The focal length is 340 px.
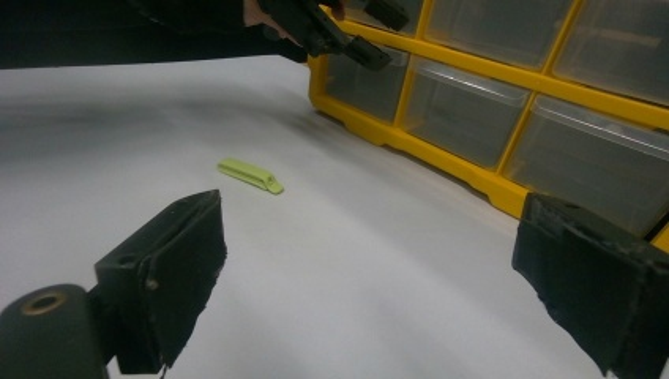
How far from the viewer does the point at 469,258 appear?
0.846 ft

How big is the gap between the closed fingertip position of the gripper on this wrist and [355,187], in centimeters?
20.9

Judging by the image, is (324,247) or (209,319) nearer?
(209,319)

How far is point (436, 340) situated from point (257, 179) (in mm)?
185

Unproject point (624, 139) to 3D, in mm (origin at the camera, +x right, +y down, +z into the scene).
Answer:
(205, -35, 240)

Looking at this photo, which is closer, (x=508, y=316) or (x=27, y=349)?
(x=27, y=349)

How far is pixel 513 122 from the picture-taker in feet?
0.980

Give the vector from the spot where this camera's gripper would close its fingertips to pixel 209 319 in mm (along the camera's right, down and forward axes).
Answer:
(-77, 65, 75)

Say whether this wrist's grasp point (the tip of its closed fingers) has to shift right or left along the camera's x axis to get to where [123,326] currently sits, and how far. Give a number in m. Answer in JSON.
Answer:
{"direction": "left", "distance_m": 0.048}

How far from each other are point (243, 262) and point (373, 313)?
8.9cm

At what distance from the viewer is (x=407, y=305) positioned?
21.3cm

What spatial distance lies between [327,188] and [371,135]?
0.118m

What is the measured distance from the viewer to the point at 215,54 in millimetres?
623

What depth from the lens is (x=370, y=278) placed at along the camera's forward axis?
0.747ft

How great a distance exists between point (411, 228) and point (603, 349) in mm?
214

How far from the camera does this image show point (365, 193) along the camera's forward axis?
0.314m

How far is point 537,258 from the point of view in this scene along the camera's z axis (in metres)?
0.084

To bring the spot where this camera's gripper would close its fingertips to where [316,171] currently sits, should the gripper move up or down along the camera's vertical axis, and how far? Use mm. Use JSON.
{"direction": "up", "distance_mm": 24}

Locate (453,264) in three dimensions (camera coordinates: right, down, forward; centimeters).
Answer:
(8.7, 5.5, 24.9)

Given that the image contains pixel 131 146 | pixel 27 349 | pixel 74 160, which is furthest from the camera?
pixel 131 146

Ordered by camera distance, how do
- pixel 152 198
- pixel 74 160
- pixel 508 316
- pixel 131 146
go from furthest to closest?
pixel 131 146
pixel 74 160
pixel 152 198
pixel 508 316

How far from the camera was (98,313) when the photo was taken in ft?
0.198

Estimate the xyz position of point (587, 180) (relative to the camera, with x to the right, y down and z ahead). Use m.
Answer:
(0.205, -0.007, 0.275)

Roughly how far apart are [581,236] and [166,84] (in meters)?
0.528

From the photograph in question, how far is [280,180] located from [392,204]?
0.338 ft

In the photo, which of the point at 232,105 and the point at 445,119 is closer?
the point at 445,119

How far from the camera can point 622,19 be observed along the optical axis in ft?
0.763
